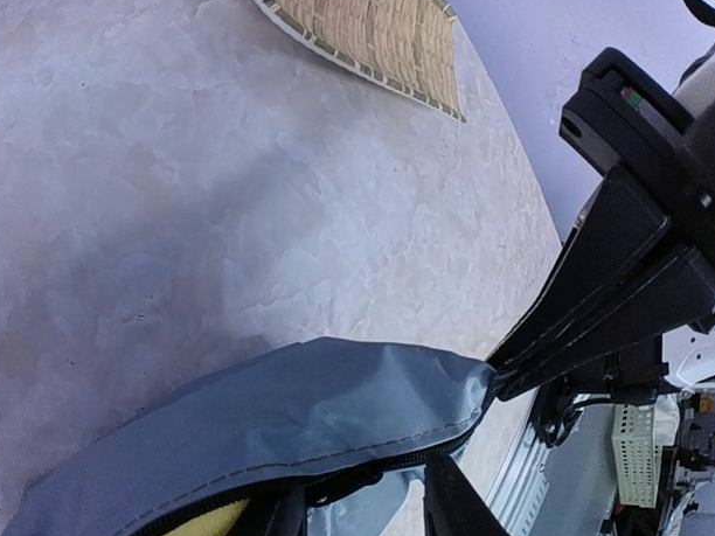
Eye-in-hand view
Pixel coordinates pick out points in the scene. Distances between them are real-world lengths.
- distance between point column 553, row 303 and point column 344, row 273: 6.0 inches.
- point column 157, row 145 z distance from camera: 6.8 inches.
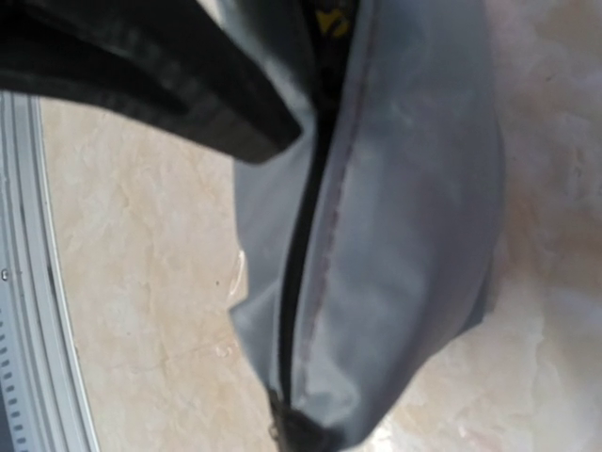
- distance between point column 139, row 233 and point column 407, row 18: 8.9 inches.
- point column 79, row 325 z distance from camera: 12.1 inches.
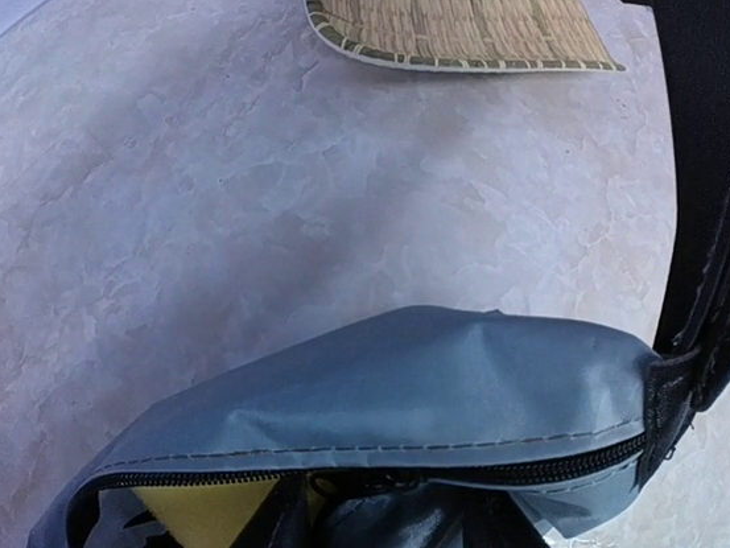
- distance between point column 21, row 237 and point column 305, row 89: 7.6 inches.
- point column 21, row 237 z distance from camera: 8.7 inches.
